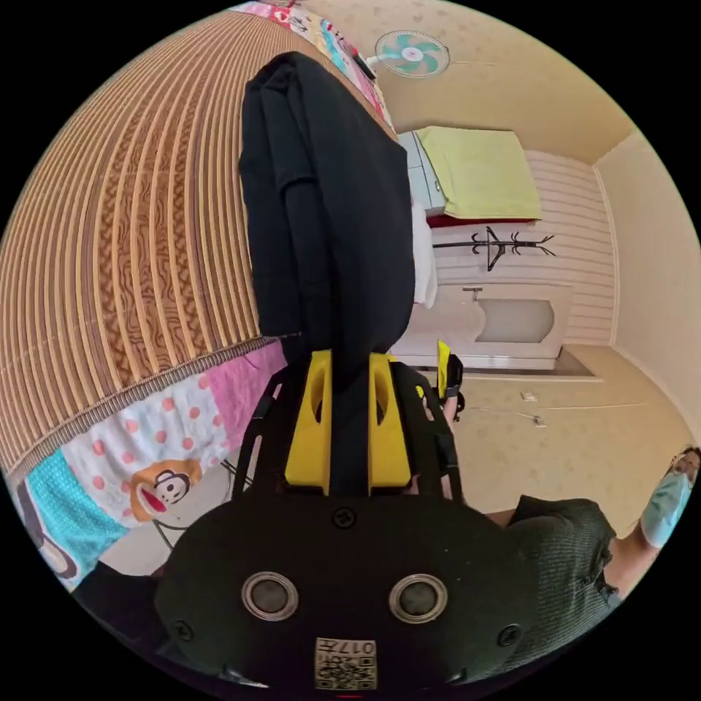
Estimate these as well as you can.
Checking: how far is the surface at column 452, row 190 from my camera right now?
1.48 metres.
